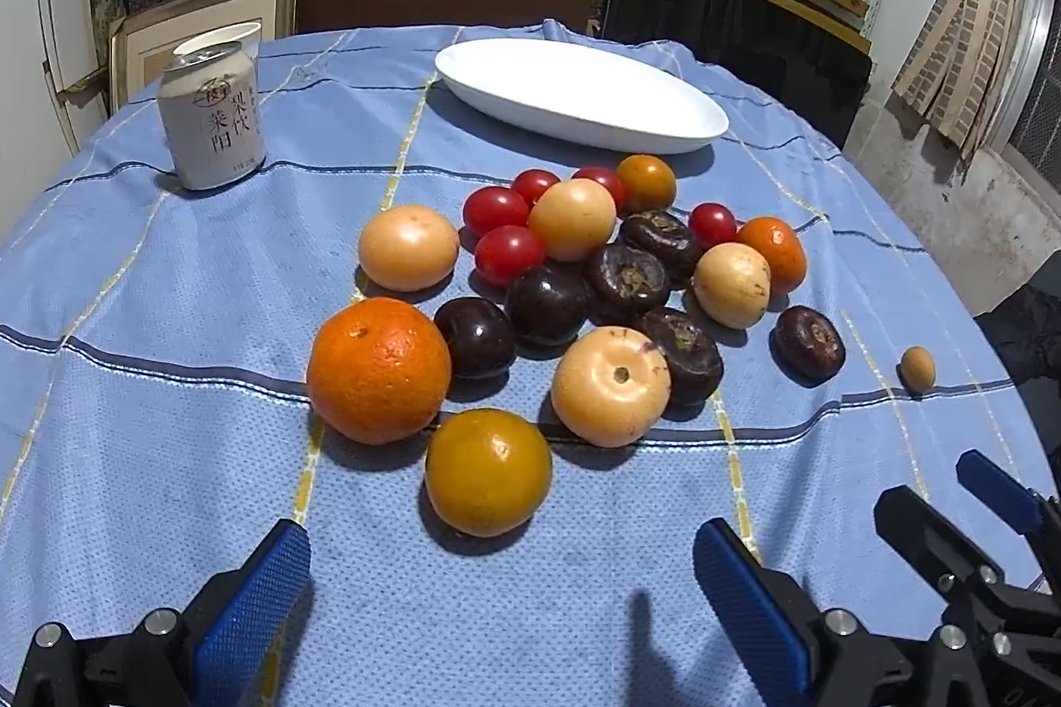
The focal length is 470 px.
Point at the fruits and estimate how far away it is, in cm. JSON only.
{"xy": [568, 290], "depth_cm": 17.6}
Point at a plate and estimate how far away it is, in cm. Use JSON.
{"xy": [583, 97], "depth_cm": 36.2}
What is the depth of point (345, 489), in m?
0.146
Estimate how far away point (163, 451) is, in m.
0.142
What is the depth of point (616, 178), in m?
0.234
